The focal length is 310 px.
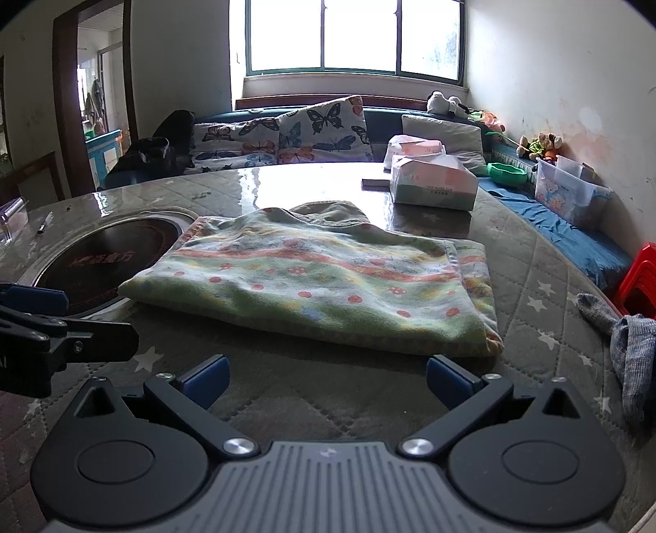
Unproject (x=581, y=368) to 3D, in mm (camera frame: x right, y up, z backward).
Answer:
(200, -66, -171)

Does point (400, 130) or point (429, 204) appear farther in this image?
point (400, 130)

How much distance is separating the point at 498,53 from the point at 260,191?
8.259 ft

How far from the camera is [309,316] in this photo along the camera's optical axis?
19.4 cm

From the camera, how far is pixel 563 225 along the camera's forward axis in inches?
44.09

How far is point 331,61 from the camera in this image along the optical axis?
2.190m

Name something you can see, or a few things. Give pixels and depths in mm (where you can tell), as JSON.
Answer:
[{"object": "garment", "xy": [320, 287], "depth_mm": 219}, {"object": "pen", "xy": [44, 223]}, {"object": "grey sock", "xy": [623, 344]}]

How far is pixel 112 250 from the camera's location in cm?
32.4

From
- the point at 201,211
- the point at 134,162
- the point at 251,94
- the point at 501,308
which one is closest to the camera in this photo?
the point at 501,308

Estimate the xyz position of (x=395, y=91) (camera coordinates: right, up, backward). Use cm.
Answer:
(58.9, 168.7, -224.1)

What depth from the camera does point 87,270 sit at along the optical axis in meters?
0.288

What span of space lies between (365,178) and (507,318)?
335 mm

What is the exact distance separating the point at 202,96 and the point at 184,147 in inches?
17.13

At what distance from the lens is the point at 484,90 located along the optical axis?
1973 mm

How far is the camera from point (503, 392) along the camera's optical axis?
74mm

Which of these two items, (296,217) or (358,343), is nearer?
(358,343)

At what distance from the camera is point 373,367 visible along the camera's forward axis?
18.7 cm

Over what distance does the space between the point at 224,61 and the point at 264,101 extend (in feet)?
1.614
